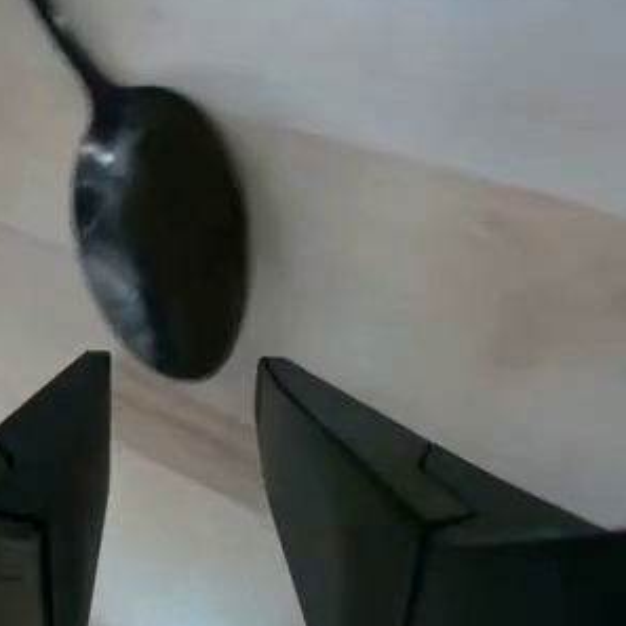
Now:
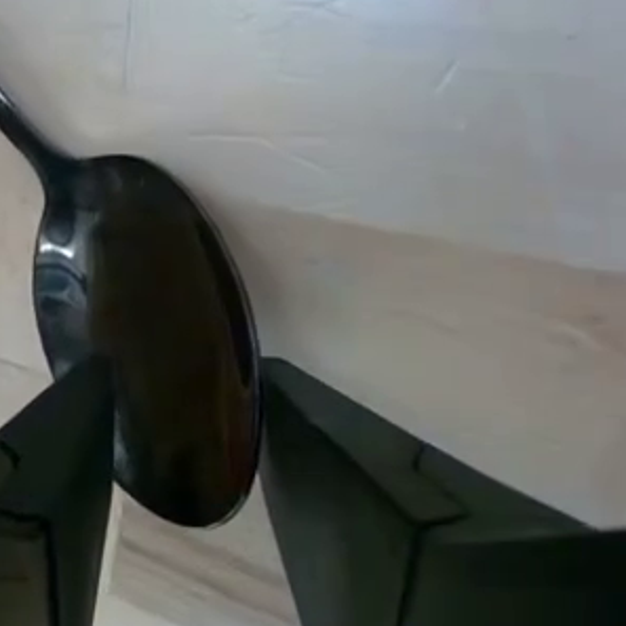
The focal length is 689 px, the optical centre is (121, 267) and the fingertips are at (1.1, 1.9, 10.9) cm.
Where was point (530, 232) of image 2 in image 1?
[455, 150]
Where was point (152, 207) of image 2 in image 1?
[184, 132]
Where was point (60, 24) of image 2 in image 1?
out of view
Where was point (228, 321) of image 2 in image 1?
[232, 221]
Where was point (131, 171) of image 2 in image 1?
[167, 103]
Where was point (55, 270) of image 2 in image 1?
[95, 169]
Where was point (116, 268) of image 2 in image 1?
[150, 176]
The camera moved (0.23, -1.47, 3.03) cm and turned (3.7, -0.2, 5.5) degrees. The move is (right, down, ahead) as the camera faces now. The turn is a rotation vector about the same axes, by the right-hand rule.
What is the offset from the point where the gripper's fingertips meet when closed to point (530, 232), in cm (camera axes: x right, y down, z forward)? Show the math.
In image 1: (455, 150)
Lens distortion: small
With the camera's turn undone = (455, 150) rotated by (-3.7, 0.2, -5.5) degrees = (444, 164)
Disparity in x = 444 - 530 = -86 px
Pixels from centre = 444 - 121 = 323 px
Depth = (focal length · move right - pixels from centre · move ahead) / disparity = (689 · 0.23 - 323 · 3.03) / (-86) = (158.47 - 978.69) / (-86) = -820.22 / (-86) = 9.5 cm
Right of the camera = (x - centre x) · depth / focal length = (530 - 121) · 9.5 / 689 = 5.6 cm
Down from the camera = (y - centre y) · depth / focal length = (232 - 267) · 9.5 / 689 = -0.5 cm
Offset = (right, down, depth) - fingertips = (5.6, -0.5, 9.5) - (1.1, 1.9, 10.9) = (4.5, -2.4, -1.4) cm
Between the fingers? no
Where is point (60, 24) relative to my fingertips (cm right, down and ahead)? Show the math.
In image 1: out of view, so can't triangulate
Depth ≈ 13.2 cm
Right of the camera = (x - centre x) · depth / focal length = (60 - 121) · 13.2 / 689 = -1.2 cm
Down from the camera = (y - centre y) · depth / focal length = (24 - 267) · 13.2 / 689 = -4.7 cm
Offset = (right, down, depth) - fingertips = (-1.2, -4.7, 13.2) - (1.1, 1.9, 10.9) = (-2.3, -6.6, 2.3) cm
Between the fingers? no
